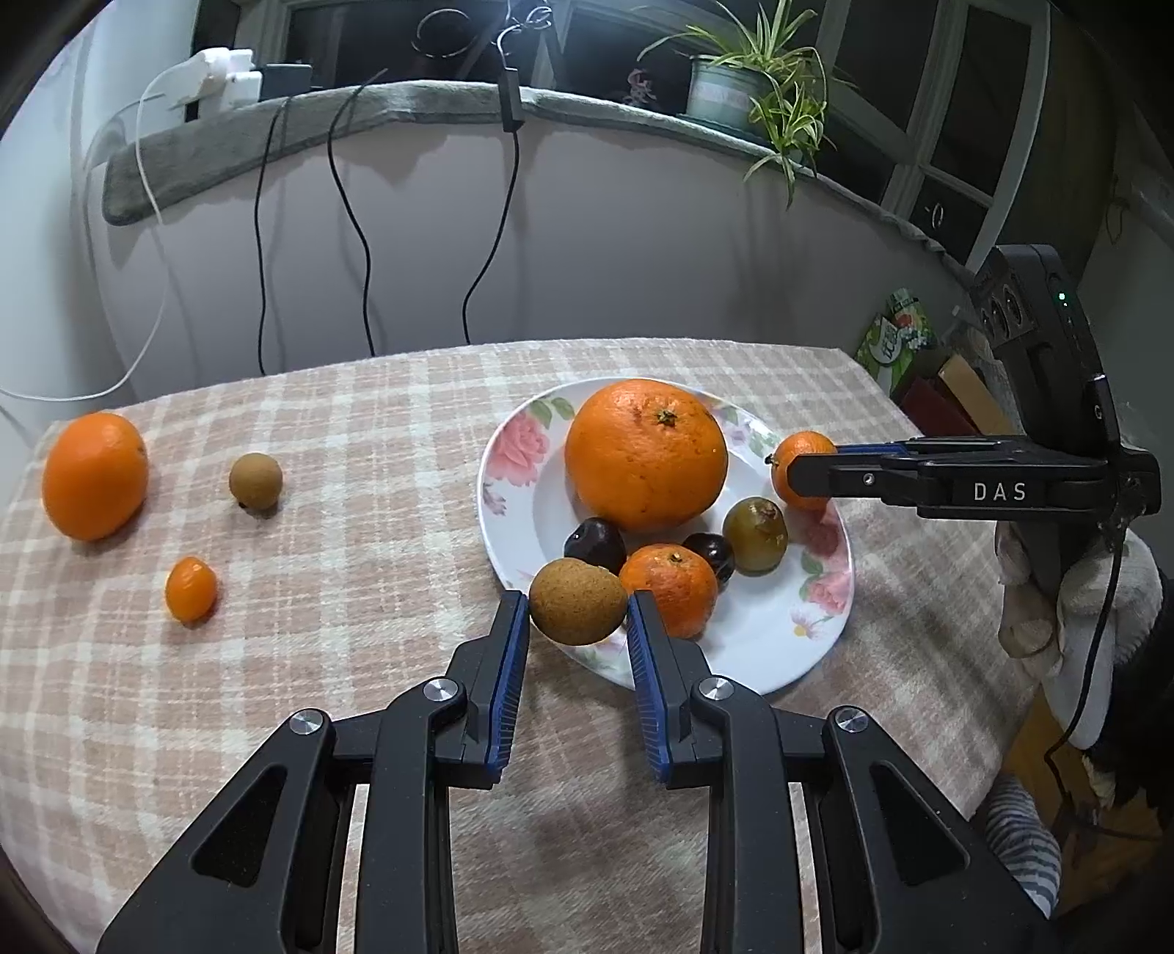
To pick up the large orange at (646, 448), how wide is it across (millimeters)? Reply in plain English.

The estimated width of the large orange at (646, 448) is 67 millimeters.

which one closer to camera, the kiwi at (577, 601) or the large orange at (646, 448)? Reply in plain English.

Of the large orange at (646, 448) and the kiwi at (577, 601), the one nearer the lens is the kiwi.

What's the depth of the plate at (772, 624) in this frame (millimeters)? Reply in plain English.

The camera is separated from the plate at (772, 624) by 174 millimeters.

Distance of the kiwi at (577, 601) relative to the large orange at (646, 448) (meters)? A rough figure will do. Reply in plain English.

The distance separating the large orange at (646, 448) and the kiwi at (577, 601) is roughly 0.08 meters.

